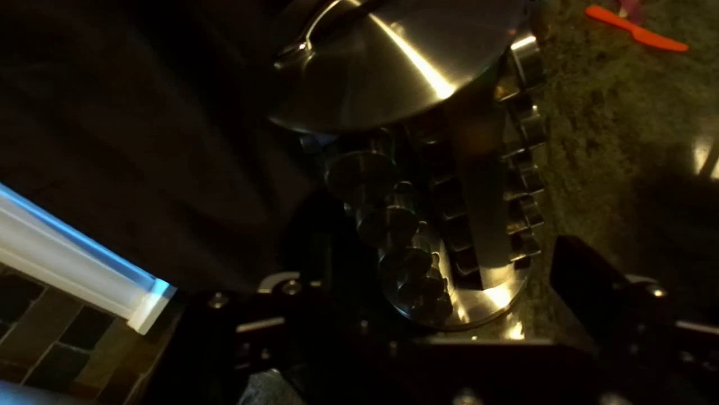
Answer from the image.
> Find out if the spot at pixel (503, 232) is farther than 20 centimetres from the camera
yep
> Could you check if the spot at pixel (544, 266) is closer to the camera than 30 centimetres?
nope
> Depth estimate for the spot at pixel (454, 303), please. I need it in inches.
18.5 inches
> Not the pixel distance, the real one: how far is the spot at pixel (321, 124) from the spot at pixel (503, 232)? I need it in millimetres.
227 millimetres
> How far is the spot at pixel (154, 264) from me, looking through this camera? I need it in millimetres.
475 millimetres
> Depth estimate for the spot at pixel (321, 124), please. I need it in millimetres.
231 millimetres
